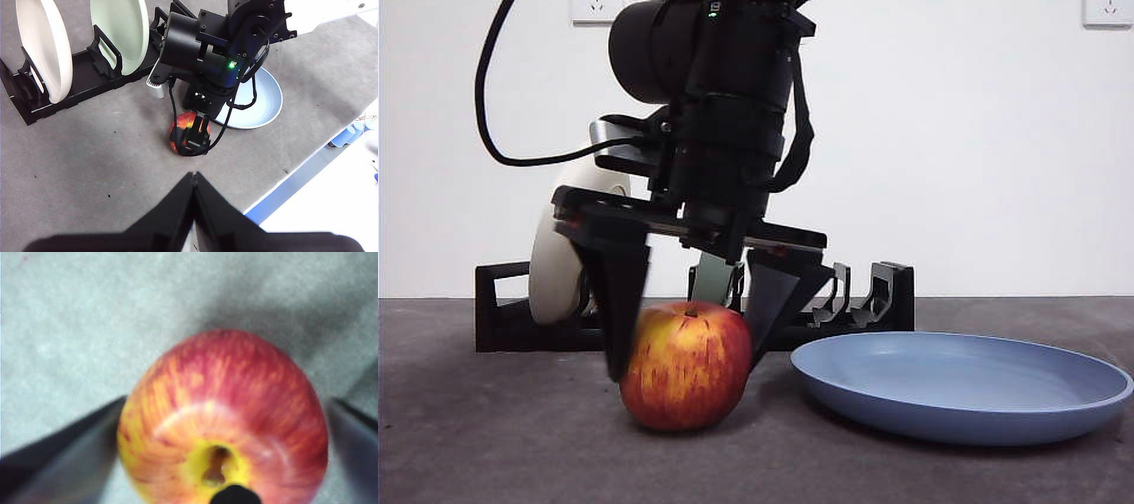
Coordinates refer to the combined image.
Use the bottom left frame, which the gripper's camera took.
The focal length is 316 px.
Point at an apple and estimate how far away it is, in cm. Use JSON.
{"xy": [222, 420], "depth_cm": 8.9}
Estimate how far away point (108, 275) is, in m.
0.151
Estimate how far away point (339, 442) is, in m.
0.119
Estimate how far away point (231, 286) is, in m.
0.146
